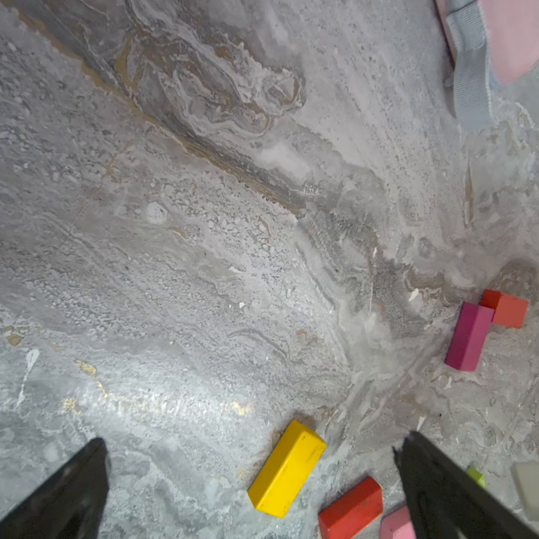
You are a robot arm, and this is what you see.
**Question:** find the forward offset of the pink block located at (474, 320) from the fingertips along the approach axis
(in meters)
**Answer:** Roughly 0.168 m

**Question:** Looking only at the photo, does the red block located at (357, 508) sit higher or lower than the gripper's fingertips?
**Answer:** Lower

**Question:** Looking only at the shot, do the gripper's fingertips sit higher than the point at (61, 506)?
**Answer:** Yes

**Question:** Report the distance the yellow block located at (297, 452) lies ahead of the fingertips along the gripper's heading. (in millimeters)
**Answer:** Roughly 74 mm

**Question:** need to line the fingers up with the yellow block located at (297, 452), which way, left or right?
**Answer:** Right

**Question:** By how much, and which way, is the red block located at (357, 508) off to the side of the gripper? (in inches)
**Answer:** Right by 3.4 in

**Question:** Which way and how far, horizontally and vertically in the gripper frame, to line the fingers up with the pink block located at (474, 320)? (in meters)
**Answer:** Right by 0.201 m / down by 0.072 m

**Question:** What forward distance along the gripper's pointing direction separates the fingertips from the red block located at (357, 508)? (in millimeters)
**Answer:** Roughly 83 mm

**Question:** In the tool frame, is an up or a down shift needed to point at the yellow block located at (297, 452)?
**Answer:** Down

